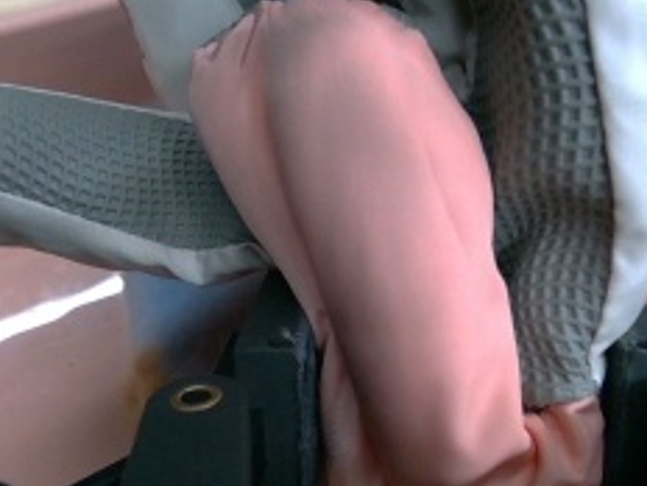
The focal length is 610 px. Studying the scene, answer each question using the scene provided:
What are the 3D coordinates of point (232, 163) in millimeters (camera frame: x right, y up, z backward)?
(-11, 10, -76)

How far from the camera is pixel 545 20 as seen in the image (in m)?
0.06

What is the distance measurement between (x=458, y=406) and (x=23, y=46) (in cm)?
15.2

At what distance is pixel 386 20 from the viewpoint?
0.226 ft

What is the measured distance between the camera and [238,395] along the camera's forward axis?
7.0 centimetres

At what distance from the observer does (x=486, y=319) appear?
6.9cm

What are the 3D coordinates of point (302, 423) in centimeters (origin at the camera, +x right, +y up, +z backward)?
(-0.2, -2.3, -7.6)

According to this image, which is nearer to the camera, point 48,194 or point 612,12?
point 612,12

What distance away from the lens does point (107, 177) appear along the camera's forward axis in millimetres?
90

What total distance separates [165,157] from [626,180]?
0.06m

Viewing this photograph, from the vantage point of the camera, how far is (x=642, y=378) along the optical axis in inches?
2.79

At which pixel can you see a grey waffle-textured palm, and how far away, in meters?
[545, 166], 0.067 meters

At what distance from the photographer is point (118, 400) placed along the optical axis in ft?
0.60

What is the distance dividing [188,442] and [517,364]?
0.04 metres

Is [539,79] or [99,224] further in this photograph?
[99,224]

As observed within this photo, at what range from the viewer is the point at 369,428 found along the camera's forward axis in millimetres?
76

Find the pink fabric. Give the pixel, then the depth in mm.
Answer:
(419, 470), 71 mm

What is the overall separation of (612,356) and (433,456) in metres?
0.03

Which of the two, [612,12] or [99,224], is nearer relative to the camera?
[612,12]
